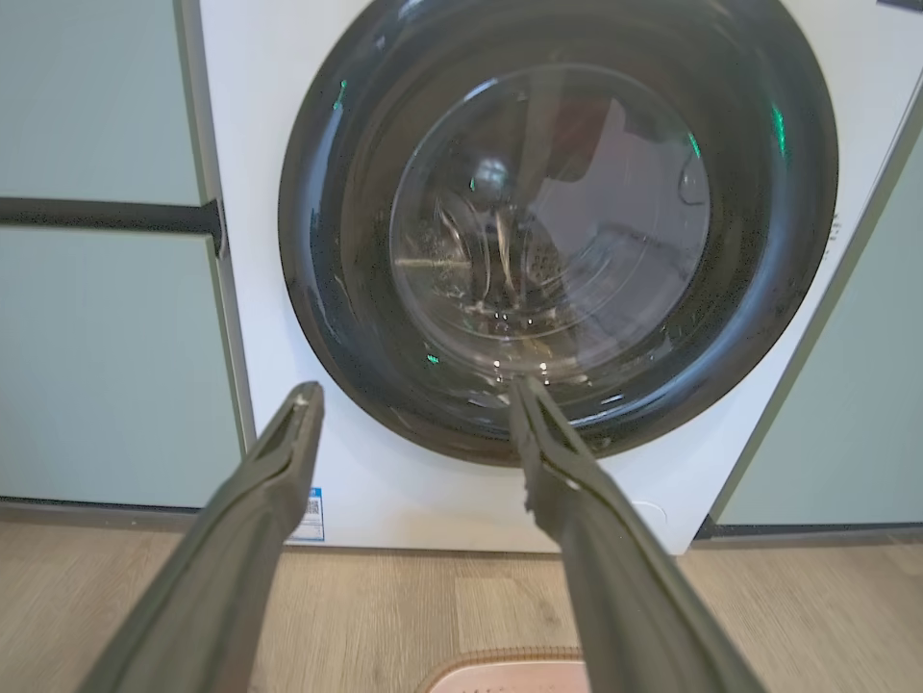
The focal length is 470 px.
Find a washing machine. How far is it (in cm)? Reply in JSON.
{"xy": [549, 184], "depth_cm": 44.5}
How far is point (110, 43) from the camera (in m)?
0.360
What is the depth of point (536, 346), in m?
0.519
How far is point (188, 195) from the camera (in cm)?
42.3
